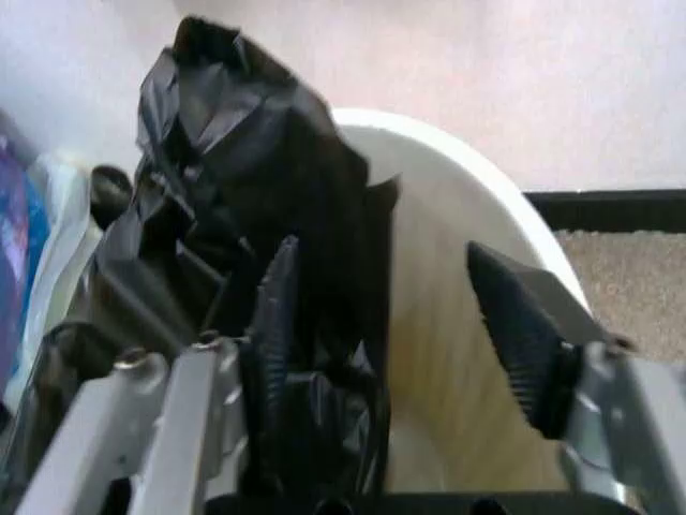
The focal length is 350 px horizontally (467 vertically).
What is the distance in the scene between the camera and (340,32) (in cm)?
35.5

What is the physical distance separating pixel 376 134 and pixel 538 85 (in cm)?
24.5

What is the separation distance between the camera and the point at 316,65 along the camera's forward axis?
0.383m

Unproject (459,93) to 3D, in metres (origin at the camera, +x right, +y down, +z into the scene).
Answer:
(0.130, -0.134, 0.376)

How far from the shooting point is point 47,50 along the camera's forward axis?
1.407 ft

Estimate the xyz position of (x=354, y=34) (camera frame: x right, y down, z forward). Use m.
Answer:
(0.015, -0.171, 0.354)

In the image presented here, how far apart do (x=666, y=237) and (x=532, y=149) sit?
21.9cm

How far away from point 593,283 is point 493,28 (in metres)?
0.280

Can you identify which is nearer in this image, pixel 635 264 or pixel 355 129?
pixel 355 129

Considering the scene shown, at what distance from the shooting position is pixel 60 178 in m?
0.513

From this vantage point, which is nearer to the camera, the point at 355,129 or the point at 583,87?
the point at 355,129

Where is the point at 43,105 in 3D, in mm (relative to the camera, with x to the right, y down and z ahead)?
(-417, -162, 488)

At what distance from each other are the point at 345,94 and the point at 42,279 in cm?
42.8

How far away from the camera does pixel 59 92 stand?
1.534 ft

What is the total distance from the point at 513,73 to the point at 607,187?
0.179m

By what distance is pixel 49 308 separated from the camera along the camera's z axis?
1.471ft

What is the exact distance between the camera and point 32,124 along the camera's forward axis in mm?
517

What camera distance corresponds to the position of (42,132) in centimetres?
52.2

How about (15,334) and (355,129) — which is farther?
(15,334)

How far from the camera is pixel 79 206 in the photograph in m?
0.510

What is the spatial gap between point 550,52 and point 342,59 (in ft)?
0.671
